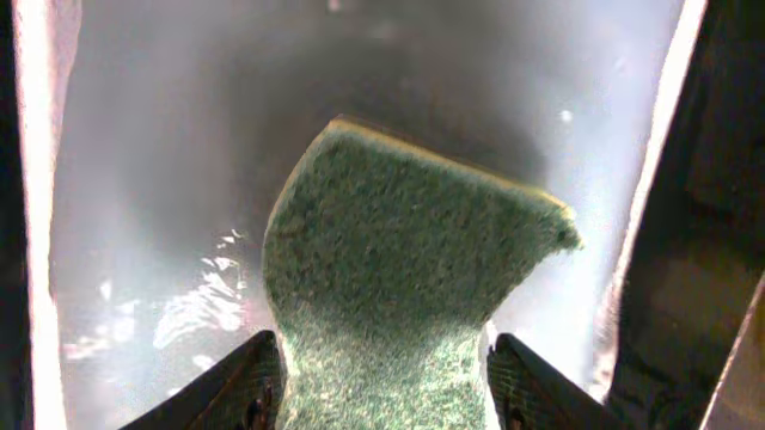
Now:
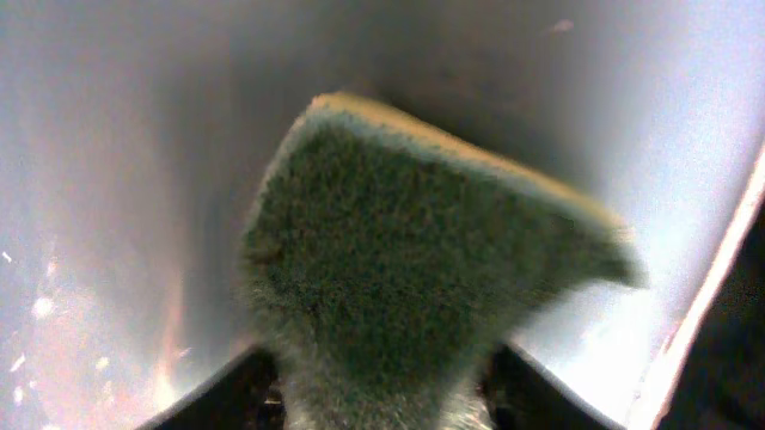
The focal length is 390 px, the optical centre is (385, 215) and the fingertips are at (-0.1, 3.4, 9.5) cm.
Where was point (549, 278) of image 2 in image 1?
[502, 248]
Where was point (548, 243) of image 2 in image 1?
[493, 217]
